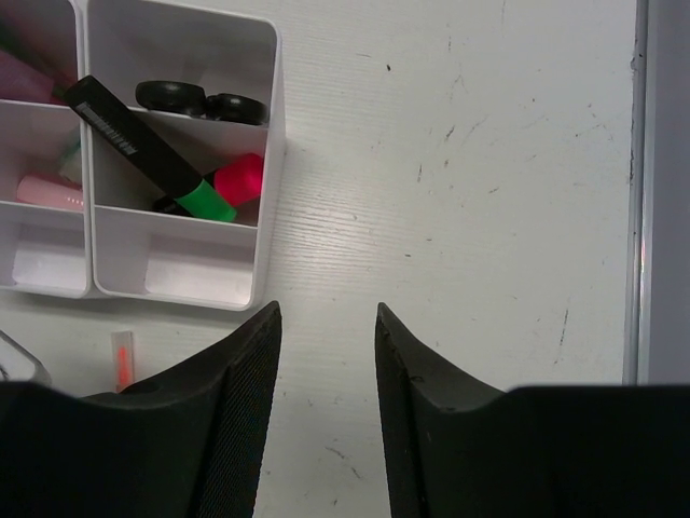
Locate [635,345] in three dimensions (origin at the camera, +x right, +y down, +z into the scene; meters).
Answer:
(0.249, 0.069, 0.358)

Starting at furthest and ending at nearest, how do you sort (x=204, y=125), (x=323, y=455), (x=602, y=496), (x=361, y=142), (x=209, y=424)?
(x=361, y=142) > (x=323, y=455) > (x=204, y=125) > (x=209, y=424) > (x=602, y=496)

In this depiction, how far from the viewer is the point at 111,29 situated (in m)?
0.220

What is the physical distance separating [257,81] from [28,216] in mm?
172

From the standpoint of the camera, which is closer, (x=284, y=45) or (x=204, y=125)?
(x=204, y=125)

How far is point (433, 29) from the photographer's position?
363 mm

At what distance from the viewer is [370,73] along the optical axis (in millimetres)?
353

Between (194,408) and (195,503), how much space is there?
0.020 meters

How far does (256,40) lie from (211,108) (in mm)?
48

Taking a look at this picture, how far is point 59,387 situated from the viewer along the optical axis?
30.7 cm

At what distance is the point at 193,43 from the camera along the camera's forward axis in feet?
0.756

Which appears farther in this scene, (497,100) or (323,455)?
(497,100)

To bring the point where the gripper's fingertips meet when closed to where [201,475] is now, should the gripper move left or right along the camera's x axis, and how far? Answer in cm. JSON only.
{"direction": "left", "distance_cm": 1.7}

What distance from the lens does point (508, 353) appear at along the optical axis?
13.39 inches

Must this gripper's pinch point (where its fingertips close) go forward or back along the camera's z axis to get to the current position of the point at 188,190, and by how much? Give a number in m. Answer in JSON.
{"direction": "forward", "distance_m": 0.093}

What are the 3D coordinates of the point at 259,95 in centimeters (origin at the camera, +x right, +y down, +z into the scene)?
(-5.5, -10.9, 27.0)

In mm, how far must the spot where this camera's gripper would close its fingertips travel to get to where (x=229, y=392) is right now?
70

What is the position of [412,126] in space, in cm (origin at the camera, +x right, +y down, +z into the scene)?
(5.6, -11.5, 35.2)

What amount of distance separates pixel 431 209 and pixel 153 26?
22.8 centimetres

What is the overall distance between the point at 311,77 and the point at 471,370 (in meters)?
0.273

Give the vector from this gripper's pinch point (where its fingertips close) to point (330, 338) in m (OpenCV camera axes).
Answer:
(-0.005, 0.040, 0.179)

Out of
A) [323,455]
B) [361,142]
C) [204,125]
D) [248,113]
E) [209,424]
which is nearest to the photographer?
[209,424]

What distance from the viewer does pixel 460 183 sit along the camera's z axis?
1.151 feet

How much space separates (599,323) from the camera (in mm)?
350

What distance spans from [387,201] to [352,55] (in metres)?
0.128

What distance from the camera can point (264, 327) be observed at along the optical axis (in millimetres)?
119

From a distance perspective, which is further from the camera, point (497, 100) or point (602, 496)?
point (497, 100)
